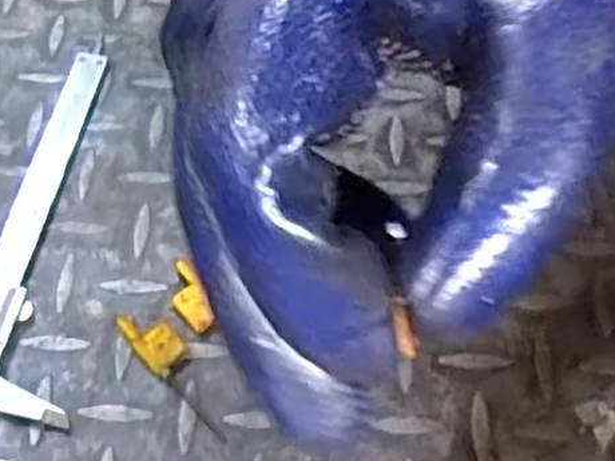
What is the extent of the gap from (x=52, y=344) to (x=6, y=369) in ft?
0.072

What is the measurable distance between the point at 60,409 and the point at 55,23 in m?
0.213

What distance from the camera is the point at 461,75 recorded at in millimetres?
169

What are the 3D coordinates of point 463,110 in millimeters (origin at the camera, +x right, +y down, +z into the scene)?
(29, -22, 171)

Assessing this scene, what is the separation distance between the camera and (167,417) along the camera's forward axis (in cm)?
35.9

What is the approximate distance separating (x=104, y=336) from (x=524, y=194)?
0.243 meters

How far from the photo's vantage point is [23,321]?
0.369m

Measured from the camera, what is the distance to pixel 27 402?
0.351 metres

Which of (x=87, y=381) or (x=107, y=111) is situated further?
(x=107, y=111)

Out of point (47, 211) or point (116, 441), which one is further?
point (47, 211)

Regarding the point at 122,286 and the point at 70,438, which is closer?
the point at 70,438

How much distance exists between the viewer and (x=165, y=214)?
1.359 ft

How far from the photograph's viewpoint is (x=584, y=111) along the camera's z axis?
169 mm

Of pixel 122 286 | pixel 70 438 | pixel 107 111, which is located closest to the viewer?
pixel 70 438

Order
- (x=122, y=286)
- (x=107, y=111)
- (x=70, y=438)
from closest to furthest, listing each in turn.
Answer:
(x=70, y=438) < (x=122, y=286) < (x=107, y=111)

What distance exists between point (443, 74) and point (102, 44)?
326 millimetres

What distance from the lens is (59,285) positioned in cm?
38.4

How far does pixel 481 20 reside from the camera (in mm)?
167

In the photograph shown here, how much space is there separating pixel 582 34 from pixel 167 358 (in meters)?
0.248

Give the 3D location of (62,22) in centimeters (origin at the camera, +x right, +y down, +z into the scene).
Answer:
(-12.8, -10.9, 46.2)

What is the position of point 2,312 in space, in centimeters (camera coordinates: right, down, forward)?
(-12.8, 3.4, 36.7)

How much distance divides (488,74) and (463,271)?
0.037m

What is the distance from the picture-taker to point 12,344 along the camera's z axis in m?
0.362
